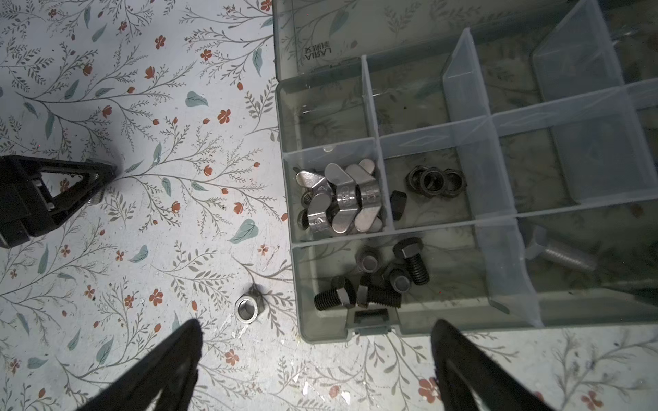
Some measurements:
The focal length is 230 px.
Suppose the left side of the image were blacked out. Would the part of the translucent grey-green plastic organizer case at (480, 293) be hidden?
No.
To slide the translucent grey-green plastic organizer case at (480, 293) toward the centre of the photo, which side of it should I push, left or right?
Right.
